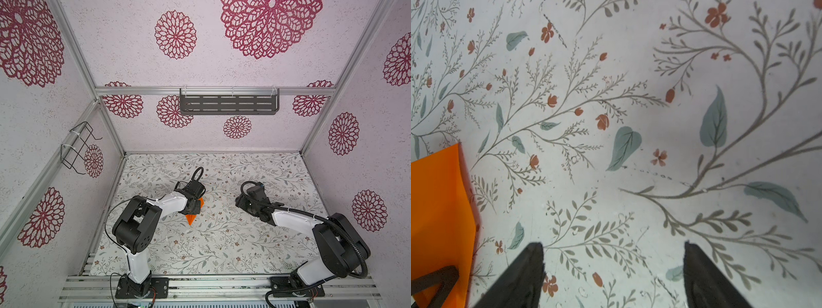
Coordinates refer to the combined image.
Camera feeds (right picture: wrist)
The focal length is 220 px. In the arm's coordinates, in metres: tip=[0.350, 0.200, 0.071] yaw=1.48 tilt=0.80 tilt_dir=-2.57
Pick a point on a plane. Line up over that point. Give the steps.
Plane: pixel (427, 211)
Going straight down, the gripper lands at: (658, 224)
Gap right in the image ~ -0.235 m
Gap up in the image ~ -0.009 m, ignoring height (the point only appears above the landing spot because of the viewpoint)
Image right, in the arm's axes = (cos(yaw), sin(yaw)) = (cos(1.48), sin(1.48)) = (0.091, 0.996)
Image up, in the arm's axes = (-sin(yaw), cos(yaw)) = (-0.996, 0.091)
Move = gap right * image right + gap up * image up = -0.235 * (0.091, 0.996) + (-0.009) * (-0.996, 0.091) = (-0.012, -0.235) m
Target = tip + move = (0.350, 0.200) + (-0.012, -0.235) = (0.338, -0.035) m
Length of the move = sqrt((-0.012)**2 + (-0.235)**2) = 0.235 m
Lined up to begin with (within 0.02 m)? 0.235 >= 0.02, so no
